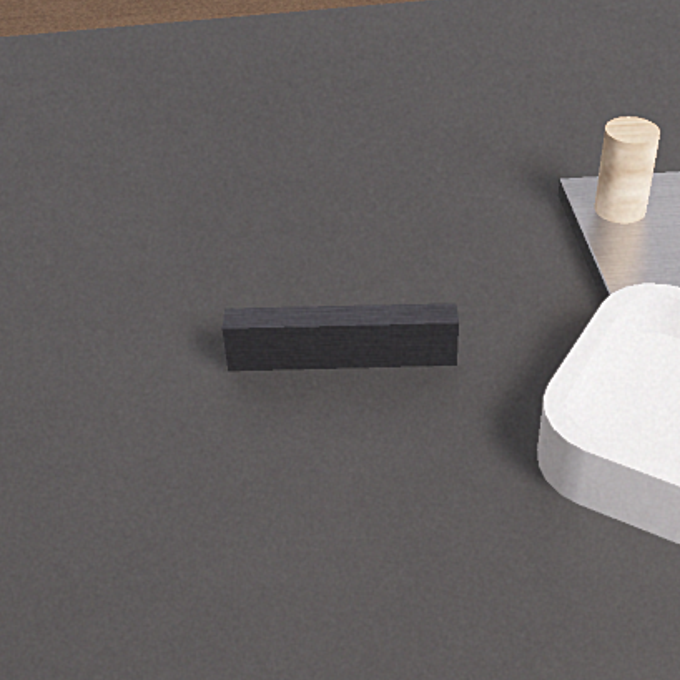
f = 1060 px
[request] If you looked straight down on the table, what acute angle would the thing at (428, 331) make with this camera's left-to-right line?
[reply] 0°
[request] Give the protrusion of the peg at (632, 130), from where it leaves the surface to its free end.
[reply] 3.4 centimeters
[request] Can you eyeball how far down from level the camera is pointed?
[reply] 40°
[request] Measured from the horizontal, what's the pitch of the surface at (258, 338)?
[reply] 90°
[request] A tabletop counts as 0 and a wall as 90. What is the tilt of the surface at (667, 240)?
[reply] 0°
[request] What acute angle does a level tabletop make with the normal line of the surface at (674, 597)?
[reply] 90°
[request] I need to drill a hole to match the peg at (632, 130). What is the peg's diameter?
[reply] 2.0 centimeters
